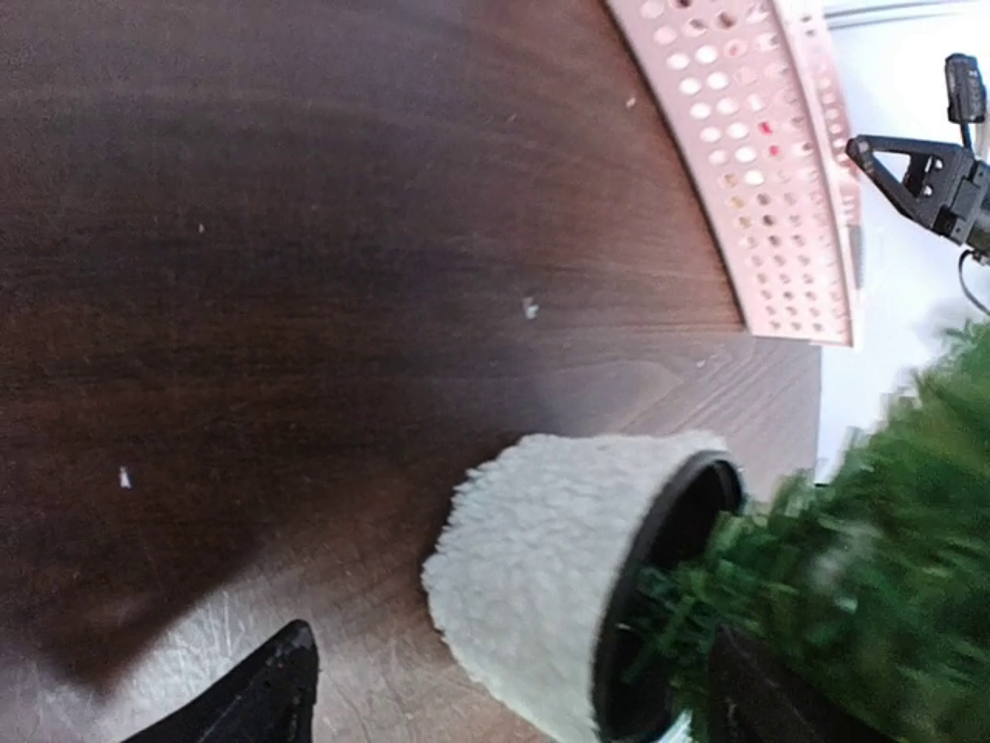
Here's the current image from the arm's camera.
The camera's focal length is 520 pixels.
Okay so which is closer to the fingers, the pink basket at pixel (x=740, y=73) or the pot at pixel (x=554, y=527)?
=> the pot
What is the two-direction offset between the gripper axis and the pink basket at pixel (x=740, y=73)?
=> right: 10.6 cm, up: 14.0 cm
